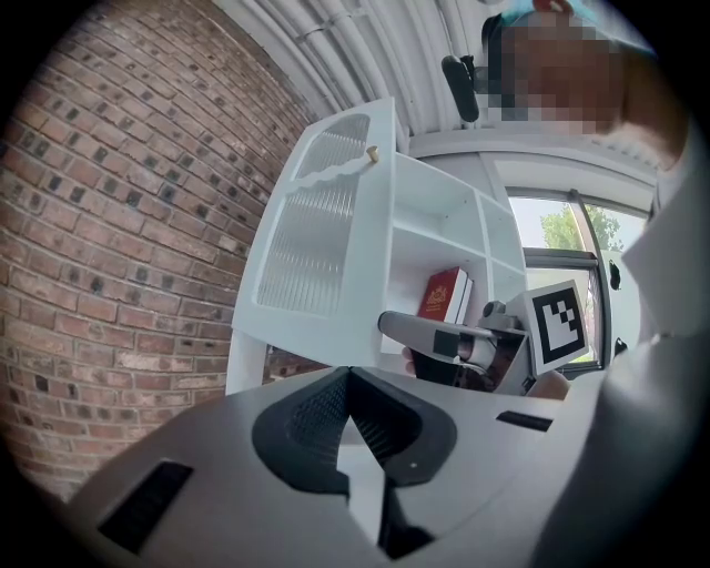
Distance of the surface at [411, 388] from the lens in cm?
Roughly 7.4 centimeters

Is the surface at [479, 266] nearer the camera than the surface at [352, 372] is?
No

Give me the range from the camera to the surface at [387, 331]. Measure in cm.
Roughly 16.2 centimeters

